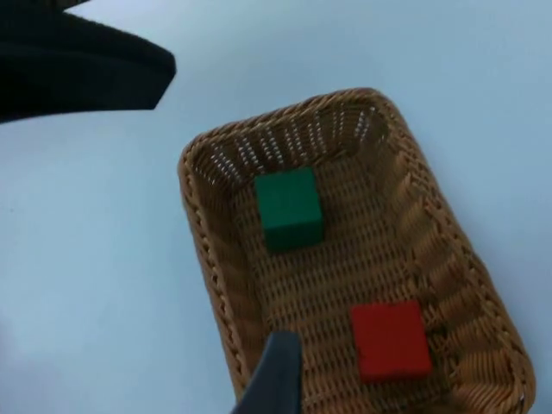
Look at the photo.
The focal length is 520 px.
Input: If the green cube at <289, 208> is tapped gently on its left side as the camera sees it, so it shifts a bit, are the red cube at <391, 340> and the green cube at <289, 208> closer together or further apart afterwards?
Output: Closer together
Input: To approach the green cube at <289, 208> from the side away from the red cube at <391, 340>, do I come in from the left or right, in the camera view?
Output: Left
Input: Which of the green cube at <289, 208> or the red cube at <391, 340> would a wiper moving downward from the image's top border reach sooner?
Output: The green cube
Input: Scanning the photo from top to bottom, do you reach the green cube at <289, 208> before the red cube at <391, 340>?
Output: Yes
